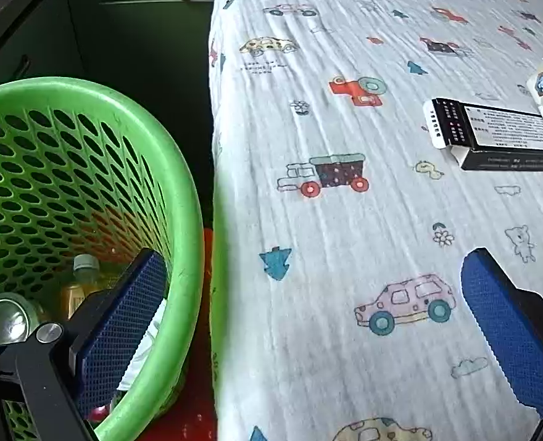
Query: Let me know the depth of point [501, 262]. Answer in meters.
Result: Approx. 0.19 m
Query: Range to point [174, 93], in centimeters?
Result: Approx. 73 cm
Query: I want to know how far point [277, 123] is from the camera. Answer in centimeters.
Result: Approx. 24 cm
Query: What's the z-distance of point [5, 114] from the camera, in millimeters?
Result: Approx. 234 mm
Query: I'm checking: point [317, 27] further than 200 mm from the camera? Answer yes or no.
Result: Yes
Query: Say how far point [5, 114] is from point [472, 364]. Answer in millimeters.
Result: Approx. 344 mm
